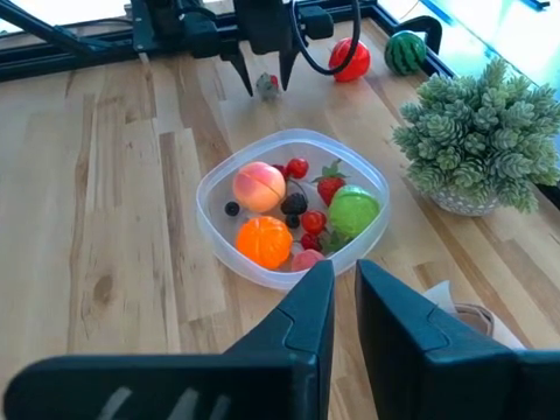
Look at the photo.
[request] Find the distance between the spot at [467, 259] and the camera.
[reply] About 38.2 centimetres.
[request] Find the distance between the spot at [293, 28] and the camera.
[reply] About 47.5 centimetres.
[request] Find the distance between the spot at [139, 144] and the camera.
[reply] About 54.2 centimetres.
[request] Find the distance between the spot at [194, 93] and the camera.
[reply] About 61.9 centimetres.
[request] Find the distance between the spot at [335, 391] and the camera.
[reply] About 30.3 centimetres.
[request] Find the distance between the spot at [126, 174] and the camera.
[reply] About 50.1 centimetres.
